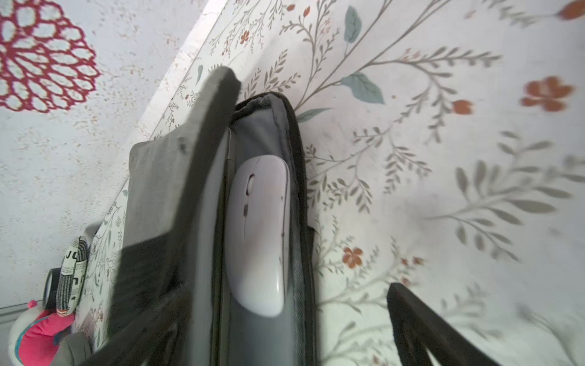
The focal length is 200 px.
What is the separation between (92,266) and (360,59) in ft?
2.094

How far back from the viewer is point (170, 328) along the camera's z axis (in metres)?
0.080

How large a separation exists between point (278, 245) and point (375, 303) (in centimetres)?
7.1

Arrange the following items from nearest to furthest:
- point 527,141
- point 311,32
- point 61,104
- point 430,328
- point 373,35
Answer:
point 430,328, point 527,141, point 373,35, point 311,32, point 61,104

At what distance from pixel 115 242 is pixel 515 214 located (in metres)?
0.552

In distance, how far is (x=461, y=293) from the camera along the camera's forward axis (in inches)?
4.28

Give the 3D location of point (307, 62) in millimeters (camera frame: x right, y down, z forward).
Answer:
(16, -100, 186)

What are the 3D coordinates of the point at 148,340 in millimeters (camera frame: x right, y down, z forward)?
(-47, 50, 68)

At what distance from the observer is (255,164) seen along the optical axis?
0.541ft

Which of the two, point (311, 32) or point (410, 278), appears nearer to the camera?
point (410, 278)

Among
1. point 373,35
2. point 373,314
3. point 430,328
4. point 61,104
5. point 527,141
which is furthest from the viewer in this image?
point 61,104

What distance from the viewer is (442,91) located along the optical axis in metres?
0.125

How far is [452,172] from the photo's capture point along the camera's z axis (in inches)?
4.62

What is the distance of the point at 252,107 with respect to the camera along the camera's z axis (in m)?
0.182

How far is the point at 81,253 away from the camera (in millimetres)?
466

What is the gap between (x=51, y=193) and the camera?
1.353 feet

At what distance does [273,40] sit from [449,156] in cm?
19.3

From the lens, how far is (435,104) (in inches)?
4.96

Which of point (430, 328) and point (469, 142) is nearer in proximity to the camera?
point (430, 328)

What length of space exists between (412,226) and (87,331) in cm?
62.9

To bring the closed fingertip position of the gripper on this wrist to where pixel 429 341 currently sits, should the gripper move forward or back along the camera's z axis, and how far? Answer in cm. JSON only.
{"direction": "back", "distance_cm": 2.6}

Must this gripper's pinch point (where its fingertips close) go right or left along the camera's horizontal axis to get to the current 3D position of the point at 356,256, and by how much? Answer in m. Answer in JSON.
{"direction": "right", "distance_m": 0.046}

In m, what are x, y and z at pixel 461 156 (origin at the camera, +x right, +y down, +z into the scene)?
(0.097, -0.013, 0.116)

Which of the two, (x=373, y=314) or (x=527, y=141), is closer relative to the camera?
(x=527, y=141)

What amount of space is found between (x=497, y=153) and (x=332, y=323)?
0.139 m

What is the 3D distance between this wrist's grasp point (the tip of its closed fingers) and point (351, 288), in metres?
0.064

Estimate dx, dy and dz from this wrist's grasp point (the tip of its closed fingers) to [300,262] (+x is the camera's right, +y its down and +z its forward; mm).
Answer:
(7, 3, 48)
